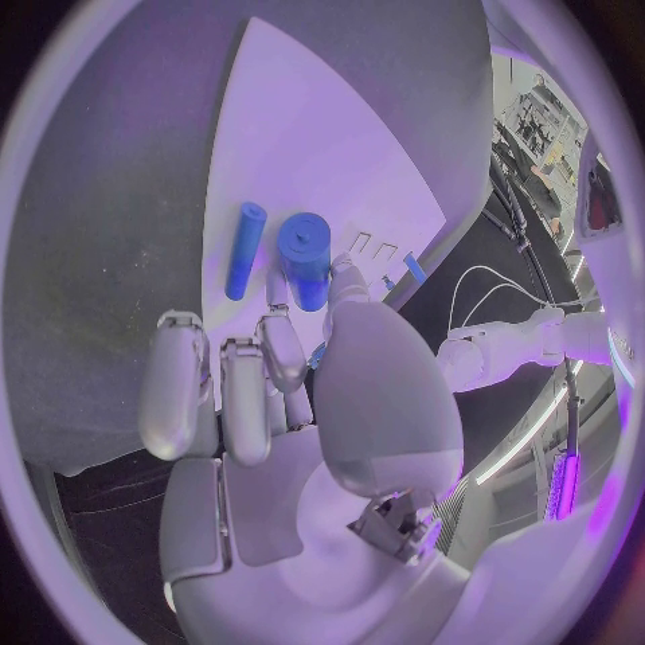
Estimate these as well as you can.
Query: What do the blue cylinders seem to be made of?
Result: They look like they are made of plastic.
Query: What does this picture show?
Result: A wrist camera view shows a robot hand with its fingers reaching toward blue cylinders and other small items on a pale board, with another robot arm and a cluttered room off to the right.
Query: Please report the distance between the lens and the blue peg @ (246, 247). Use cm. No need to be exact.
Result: 9
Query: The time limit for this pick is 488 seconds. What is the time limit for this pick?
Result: The time limit is 488 seconds.
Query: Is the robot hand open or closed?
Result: Partly closed around a cylinder
